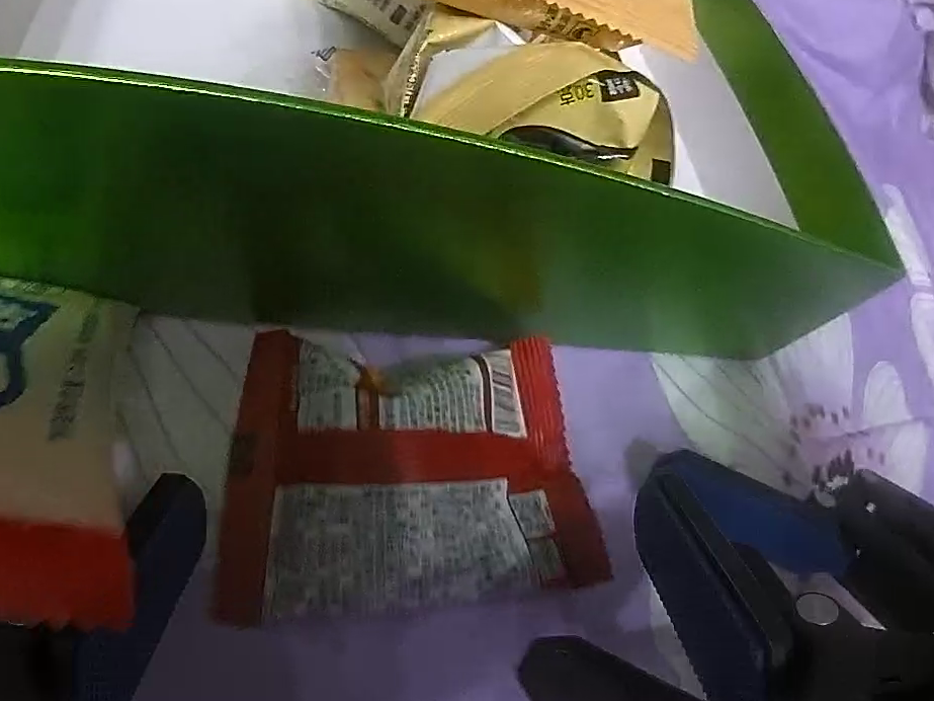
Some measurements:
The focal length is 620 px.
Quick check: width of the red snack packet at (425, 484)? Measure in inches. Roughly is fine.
I'd say 2 in.
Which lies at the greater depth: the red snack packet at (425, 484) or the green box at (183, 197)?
the red snack packet
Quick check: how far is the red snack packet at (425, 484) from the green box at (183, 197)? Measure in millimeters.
They're about 72 mm apart.
